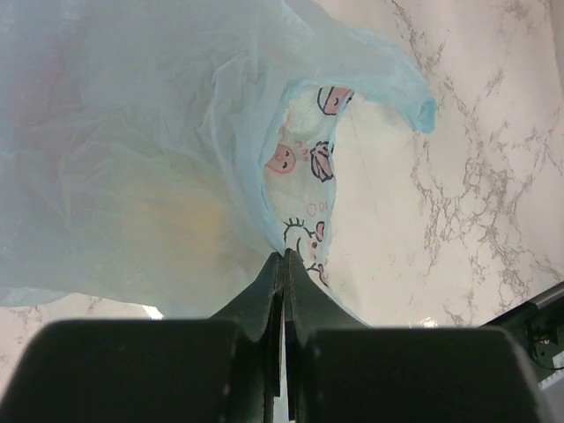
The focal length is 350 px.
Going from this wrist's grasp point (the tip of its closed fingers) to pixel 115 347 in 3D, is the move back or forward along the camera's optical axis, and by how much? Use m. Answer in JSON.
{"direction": "back", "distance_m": 0.117}

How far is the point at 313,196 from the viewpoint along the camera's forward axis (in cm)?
35.0

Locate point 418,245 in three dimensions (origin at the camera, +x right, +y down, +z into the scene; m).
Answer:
(0.156, 0.039, 0.410)

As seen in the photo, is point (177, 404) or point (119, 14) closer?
point (177, 404)

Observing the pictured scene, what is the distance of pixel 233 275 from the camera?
1.116ft

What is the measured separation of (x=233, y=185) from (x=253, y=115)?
0.069m

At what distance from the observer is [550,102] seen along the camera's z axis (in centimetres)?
45.4

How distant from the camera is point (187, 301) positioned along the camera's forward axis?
336 millimetres

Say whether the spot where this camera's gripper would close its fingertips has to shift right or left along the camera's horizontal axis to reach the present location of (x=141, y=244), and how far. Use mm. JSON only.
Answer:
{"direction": "left", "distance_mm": 133}

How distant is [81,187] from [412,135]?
34.4cm

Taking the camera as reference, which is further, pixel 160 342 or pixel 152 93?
pixel 152 93

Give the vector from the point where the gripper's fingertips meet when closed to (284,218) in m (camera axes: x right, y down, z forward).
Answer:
(-0.001, -0.014, 0.194)

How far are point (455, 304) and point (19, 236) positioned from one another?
47.2 centimetres

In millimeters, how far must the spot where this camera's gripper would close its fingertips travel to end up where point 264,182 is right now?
197

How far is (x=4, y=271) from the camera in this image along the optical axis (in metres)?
0.286

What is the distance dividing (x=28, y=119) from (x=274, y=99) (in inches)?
8.44

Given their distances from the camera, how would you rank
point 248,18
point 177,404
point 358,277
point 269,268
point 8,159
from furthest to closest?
point 358,277 → point 248,18 → point 8,159 → point 269,268 → point 177,404

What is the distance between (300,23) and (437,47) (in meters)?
0.172

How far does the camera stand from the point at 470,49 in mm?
408

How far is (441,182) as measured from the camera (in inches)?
16.24

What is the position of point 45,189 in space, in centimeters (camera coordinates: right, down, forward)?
(-20.8, -2.0, 29.5)

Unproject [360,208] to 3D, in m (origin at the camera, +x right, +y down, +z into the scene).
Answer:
(0.082, -0.005, 0.383)

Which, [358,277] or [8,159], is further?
[358,277]

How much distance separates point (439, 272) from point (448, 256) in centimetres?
2.4

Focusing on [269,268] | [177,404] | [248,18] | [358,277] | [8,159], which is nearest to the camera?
[177,404]

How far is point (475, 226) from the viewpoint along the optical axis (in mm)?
434

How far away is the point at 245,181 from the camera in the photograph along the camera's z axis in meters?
0.331
